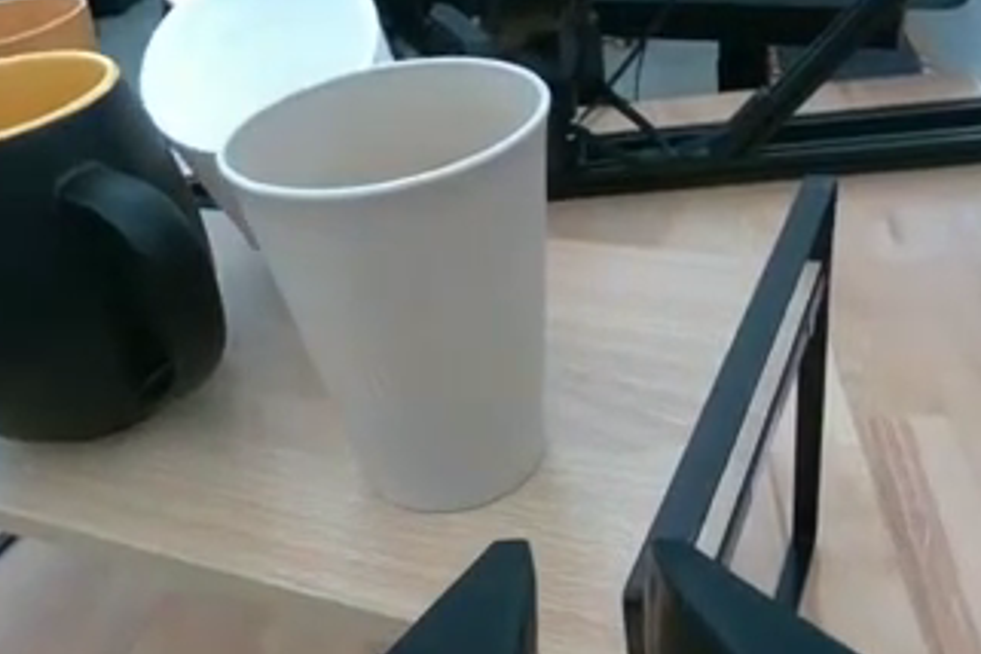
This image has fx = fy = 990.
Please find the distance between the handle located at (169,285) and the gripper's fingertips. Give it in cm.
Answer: It's 20.1 centimetres.
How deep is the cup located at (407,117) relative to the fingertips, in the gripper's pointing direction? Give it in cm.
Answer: About 18.5 centimetres.
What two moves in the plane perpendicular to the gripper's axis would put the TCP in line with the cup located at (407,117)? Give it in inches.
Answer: To center the cup located at (407,117) on the tool axis, the gripper moves 1.4 inches left and 1.6 inches up.
